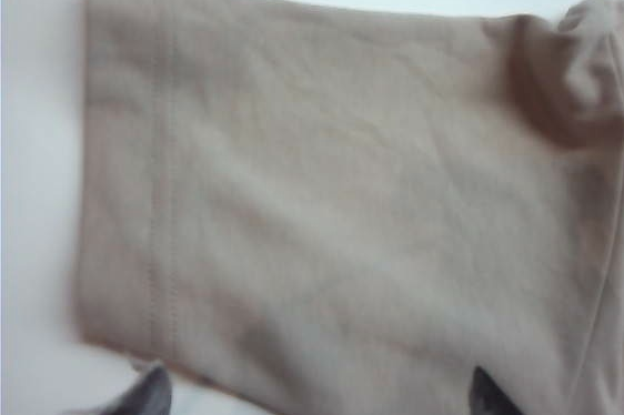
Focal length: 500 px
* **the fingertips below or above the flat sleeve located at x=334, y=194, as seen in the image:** below
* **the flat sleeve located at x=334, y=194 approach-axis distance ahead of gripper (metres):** 0.099
